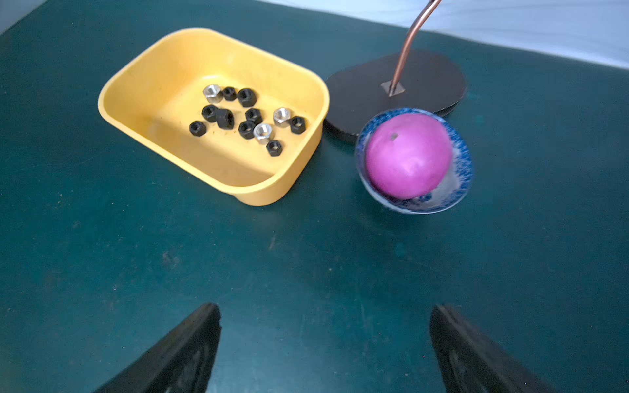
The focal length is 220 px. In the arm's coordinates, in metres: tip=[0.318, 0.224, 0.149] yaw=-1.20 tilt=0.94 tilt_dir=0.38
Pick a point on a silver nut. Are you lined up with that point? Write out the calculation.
Silver nut: pixel (282, 115)
Going straight down, the gripper lands at: (321, 316)
Error right in the image: about -0.056 m
Error up in the image: about 0.236 m
Image right, in the arm's axes = (cos(yaw), sin(yaw)) = (cos(-1.20), sin(-1.20)) = (0.362, -0.932)
Image up, in the arm's axes = (-sin(yaw), cos(yaw)) = (0.932, 0.362)
Move = error right * image right + error up * image up = -0.056 * (0.362, -0.932) + 0.236 * (0.932, 0.362) = (0.200, 0.138) m
Target = tip + move = (0.318, 0.224) + (0.200, 0.138) = (0.518, 0.362) m
Distance to move = sqrt(0.200^2 + 0.138^2) = 0.243 m
Lined up (within 0.02 m)? 0.243 >= 0.02, so no
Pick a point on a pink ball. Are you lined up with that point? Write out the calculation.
Pink ball: pixel (409, 149)
Going straight down, the gripper lands at: (321, 316)
Error right in the image: about 0.080 m
Error up in the image: about 0.130 m
Image right, in the arm's axes = (cos(yaw), sin(yaw)) = (cos(-1.20), sin(-1.20)) = (0.362, -0.932)
Image up, in the arm's axes = (-sin(yaw), cos(yaw)) = (0.932, 0.362)
Move = error right * image right + error up * image up = 0.080 * (0.362, -0.932) + 0.130 * (0.932, 0.362) = (0.150, -0.028) m
Target = tip + move = (0.318, 0.224) + (0.150, -0.028) = (0.468, 0.196) m
Distance to move = sqrt(0.150^2 + (-0.028)^2) = 0.153 m
Lined up (within 0.02 m)? 0.153 >= 0.02, so no
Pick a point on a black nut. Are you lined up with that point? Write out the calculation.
Black nut: pixel (247, 99)
Going straight down, the gripper lands at: (321, 316)
Error right in the image: about -0.107 m
Error up in the image: about 0.257 m
Image right, in the arm's axes = (cos(yaw), sin(yaw)) = (cos(-1.20), sin(-1.20)) = (0.362, -0.932)
Image up, in the arm's axes = (-sin(yaw), cos(yaw)) = (0.932, 0.362)
Move = error right * image right + error up * image up = -0.107 * (0.362, -0.932) + 0.257 * (0.932, 0.362) = (0.201, 0.193) m
Target = tip + move = (0.318, 0.224) + (0.201, 0.193) = (0.519, 0.417) m
Distance to move = sqrt(0.201^2 + 0.193^2) = 0.279 m
Lined up (within 0.02 m)? 0.279 >= 0.02, so no
